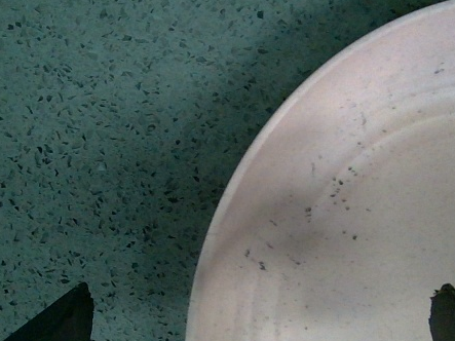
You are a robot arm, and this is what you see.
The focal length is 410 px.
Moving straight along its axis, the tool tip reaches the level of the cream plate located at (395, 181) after 0.056 m.
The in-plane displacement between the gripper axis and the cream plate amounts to 0.053 m to the right and 0.006 m up.
